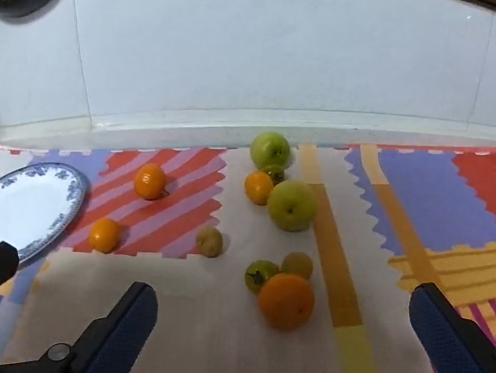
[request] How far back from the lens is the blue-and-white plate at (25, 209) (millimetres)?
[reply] 314 mm.
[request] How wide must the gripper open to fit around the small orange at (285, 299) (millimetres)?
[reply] 40 mm.
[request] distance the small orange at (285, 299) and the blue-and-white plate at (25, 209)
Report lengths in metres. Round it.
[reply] 0.35 m.
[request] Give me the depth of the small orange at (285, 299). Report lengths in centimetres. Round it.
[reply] 22 cm.
